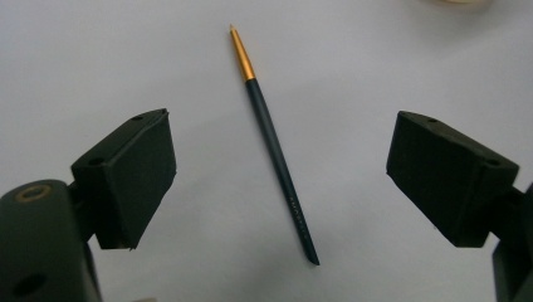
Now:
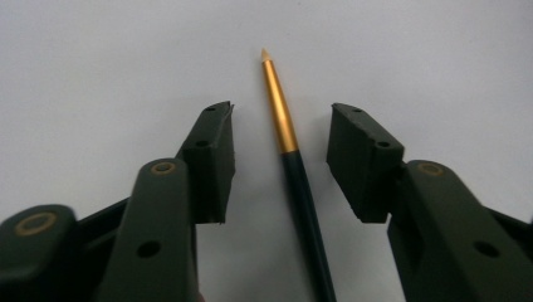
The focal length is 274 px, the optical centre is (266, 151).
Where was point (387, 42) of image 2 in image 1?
[305, 24]
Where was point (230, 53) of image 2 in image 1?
[209, 30]
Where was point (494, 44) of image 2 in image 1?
[367, 25]
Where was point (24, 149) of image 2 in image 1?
[69, 87]
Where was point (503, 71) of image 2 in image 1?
[375, 39]
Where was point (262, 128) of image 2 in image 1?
[231, 72]
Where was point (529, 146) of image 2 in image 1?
[398, 80]
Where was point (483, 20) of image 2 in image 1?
[359, 13]
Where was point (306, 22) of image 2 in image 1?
[255, 13]
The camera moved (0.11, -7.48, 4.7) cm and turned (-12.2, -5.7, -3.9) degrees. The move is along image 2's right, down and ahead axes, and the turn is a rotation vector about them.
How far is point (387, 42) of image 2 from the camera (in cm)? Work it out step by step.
Match in image 1: (305, 24)
Lens distortion: small
With the camera's turn undone = (305, 24) rotated by (12.2, 5.7, 3.9) degrees = (353, -56)
Parallax in y = -56 - 42 = -98 px
Pixels from centre = -56 - 151 = -207 px
Depth = (focal length × move down - pixels from centre × move ahead) / parallax = (274 × (-7.48) - (-207) × 4.7) / (-98) = (-2049.52 - (-972.9)) / (-98) = -1076.62 / (-98) = 11.0 cm
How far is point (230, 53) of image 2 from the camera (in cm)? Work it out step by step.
Match in image 1: (209, 30)
Lens distortion: small
With the camera's turn undone = (209, 30) rotated by (12.2, 5.7, 3.9) degrees = (243, -49)
Parallax in y = -49 - 53 = -102 px
Pixels from centre = -49 - 151 = -200 px
Depth = (focal length × move down - pixels from centre × move ahead) / parallax = (274 × (-7.48) - (-200) × 4.7) / (-102) = (-2049.52 - (-940)) / (-102) = -1109.52 / (-102) = 10.9 cm
